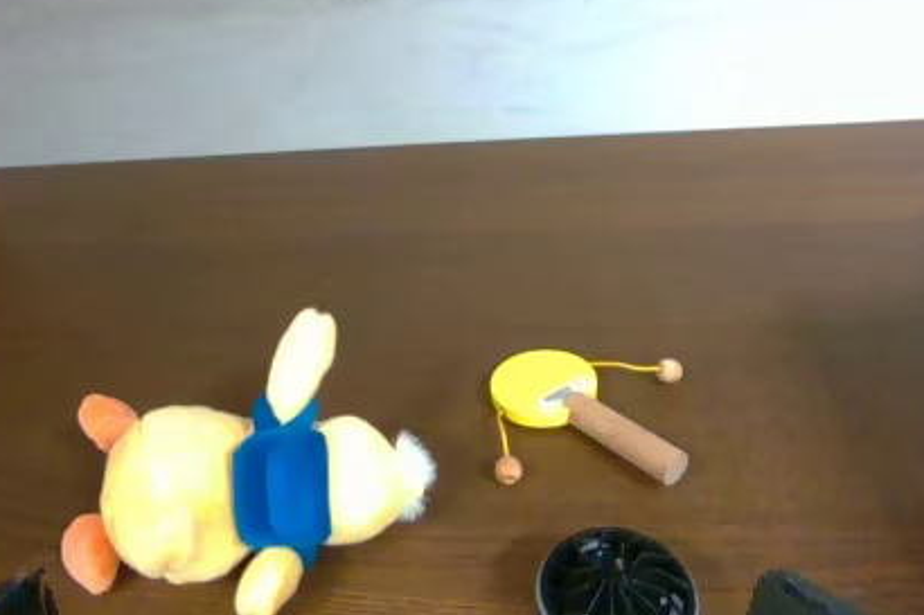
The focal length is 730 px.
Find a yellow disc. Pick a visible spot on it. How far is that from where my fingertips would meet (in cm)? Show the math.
Where the fingertips would meet: pixel (399, 614), depth ≈ 9.5 cm
Yellow disc: pixel (535, 372), depth ≈ 34.8 cm
Forward = object depth - fingertip depth = 34.8 - 9.5 = 25.3 cm
Right of the fingertips ≈ 6.2 cm
Down from the fingertips ≈ -2.6 cm
Straight-line distance = √(forward² + right² + down²) = √(25.3² + 6.2² + (-2.6)²) = 26.2 cm
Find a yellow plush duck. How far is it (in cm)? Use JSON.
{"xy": [276, 485], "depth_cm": 26.1}
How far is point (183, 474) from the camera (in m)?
0.257
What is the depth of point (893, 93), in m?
0.537
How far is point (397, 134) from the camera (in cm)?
62.2
